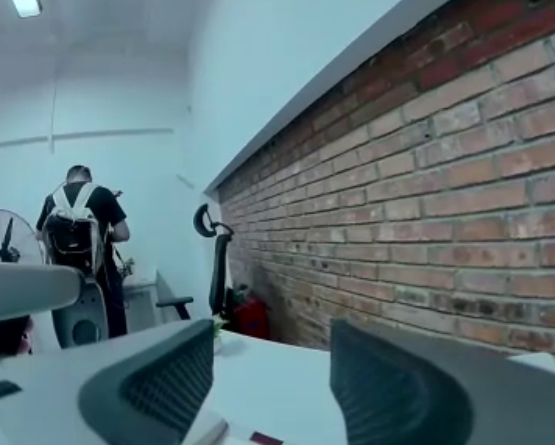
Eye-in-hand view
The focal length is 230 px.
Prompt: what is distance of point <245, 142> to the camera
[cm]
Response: About 105.0 cm.

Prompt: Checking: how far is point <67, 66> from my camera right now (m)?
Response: About 1.627 m.

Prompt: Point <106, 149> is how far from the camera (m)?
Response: About 1.857 m.

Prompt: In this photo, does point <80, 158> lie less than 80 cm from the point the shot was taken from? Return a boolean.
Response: False

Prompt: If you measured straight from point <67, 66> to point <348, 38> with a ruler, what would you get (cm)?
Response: About 286.5 cm.

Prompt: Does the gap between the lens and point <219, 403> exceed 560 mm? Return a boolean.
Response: False

